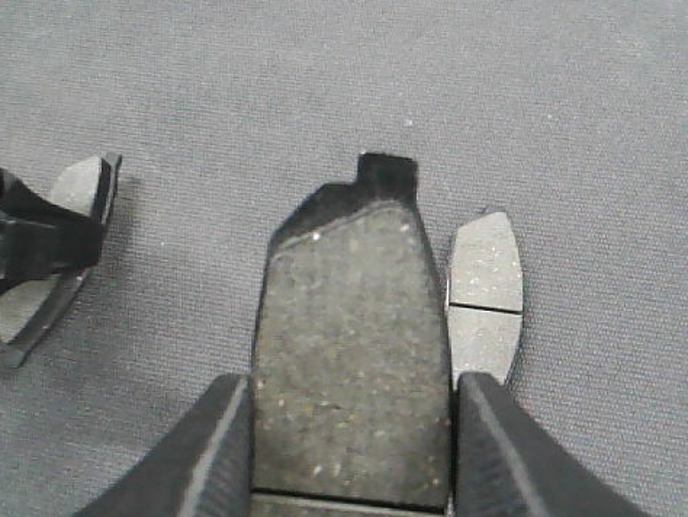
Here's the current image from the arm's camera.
A string stretched from point [270, 163] to point [594, 368] would measure 7 inches.
From where the picture was taken, point [594, 368] is about 12 inches away.
Measured from the camera, point [507, 206] is 14 inches away.
Measured from the camera, point [270, 163] is 15 inches away.
From point [489, 125] to point [250, 237] it is 5 inches.
The direct distance between point [378, 276] and point [507, 206] works out to 10 inches.
The depth of point [378, 276] is 4 inches.
